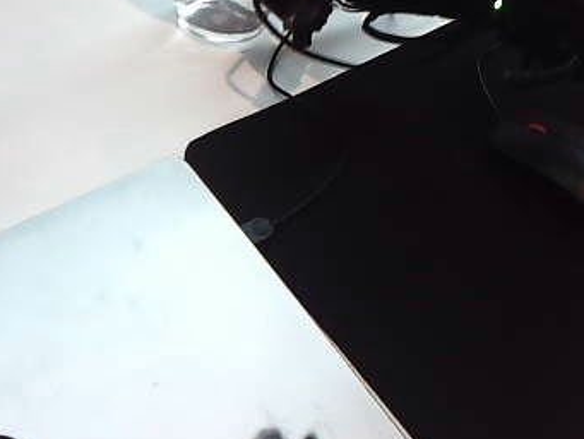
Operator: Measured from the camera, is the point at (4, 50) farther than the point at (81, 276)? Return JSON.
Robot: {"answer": true}
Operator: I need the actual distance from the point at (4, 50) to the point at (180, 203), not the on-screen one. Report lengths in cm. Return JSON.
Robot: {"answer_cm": 18.2}
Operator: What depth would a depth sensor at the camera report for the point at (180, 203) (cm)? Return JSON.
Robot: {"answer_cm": 45.5}
